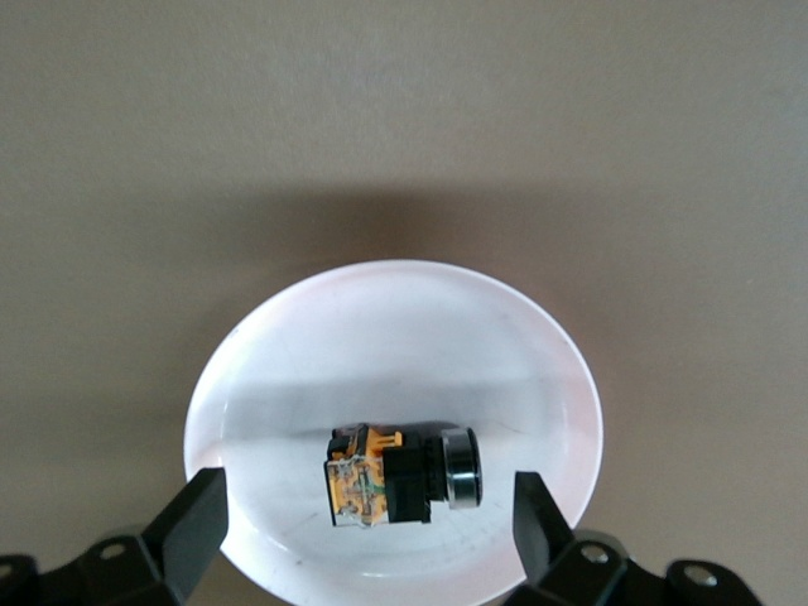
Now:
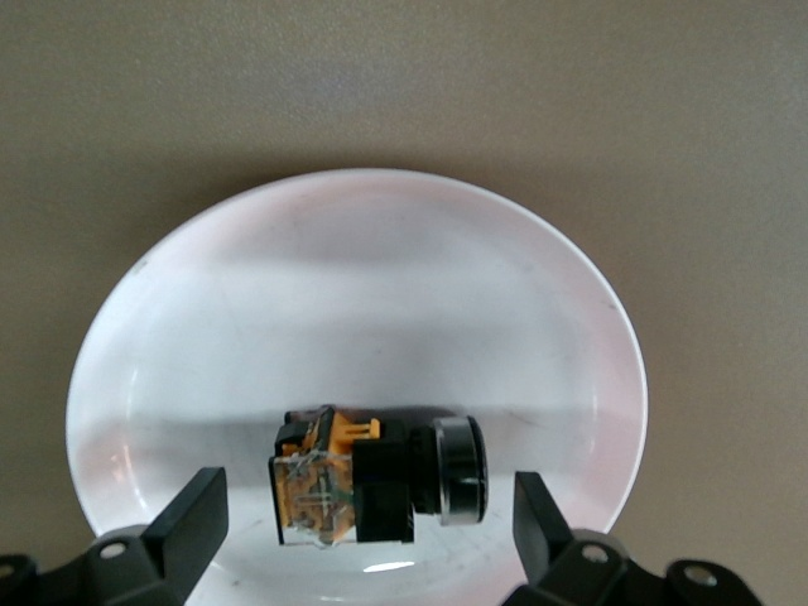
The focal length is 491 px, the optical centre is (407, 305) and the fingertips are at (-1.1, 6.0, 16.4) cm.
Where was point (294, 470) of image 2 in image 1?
[342, 470]
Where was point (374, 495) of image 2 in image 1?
[399, 487]
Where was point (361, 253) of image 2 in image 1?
[382, 312]
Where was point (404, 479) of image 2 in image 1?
[421, 475]
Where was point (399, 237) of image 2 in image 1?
[409, 300]
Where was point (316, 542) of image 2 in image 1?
[359, 523]
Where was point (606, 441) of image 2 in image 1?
[575, 444]
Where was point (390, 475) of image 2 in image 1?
[410, 472]
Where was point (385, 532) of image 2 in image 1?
[409, 514]
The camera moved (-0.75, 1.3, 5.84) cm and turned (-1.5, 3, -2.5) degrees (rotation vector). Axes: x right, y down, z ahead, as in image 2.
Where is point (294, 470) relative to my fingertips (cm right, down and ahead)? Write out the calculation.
In image 1: (342, 470)
Lens distortion: small
Without the rotation = (342, 470) rotated by (1.5, -3, 2.5) degrees = (309, 454)
Shift in y = 454 - 470 = -16 px
Pixels from centre = 454 - 305 = 149 px
Depth = (focal length · move down - pixels from centre · move ahead) / shift = (491 · 1.3 - 149 · 5.84) / (-16) = (638.3 - 870.16) / (-16) = -231.86 / (-16) = 14.5 cm
Right of the camera = (x - centre x) · depth / focal length = (294 - 407) · 14.5 / 491 = -3.3 cm
Down from the camera = (y - centre y) · depth / focal length = (470 - 305) · 14.5 / 491 = 4.9 cm
Offset = (right, down, depth) - fingertips = (-3.3, 4.9, 14.5) - (-1.1, 6.0, 16.4) = (-2.2, -1.1, -1.9) cm
Between the fingers? maybe
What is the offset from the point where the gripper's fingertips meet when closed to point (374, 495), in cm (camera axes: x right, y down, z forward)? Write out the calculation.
In image 1: (399, 487)
Lens distortion: small
Without the rotation = (399, 487) rotated by (1.5, -3, 2.5) degrees = (366, 472)
Shift in y = 472 - 495 = -23 px
Pixels from centre = 472 - 305 = 167 px
Depth = (focal length · move down - pixels from centre · move ahead) / shift = (491 · 1.3 - 167 · 5.84) / (-23) = (638.3 - 975.28) / (-23) = -336.98 / (-23) = 14.7 cm
Right of the camera = (x - centre x) · depth / focal length = (374 - 407) · 14.7 / 491 = -1.0 cm
Down from the camera = (y - centre y) · depth / focal length = (495 - 305) · 14.7 / 491 = 5.7 cm
Offset = (right, down, depth) - fingertips = (-1.0, 5.7, 14.7) - (-1.1, 6.0, 16.4) = (0.1, -0.3, -1.7) cm
Between the fingers? yes
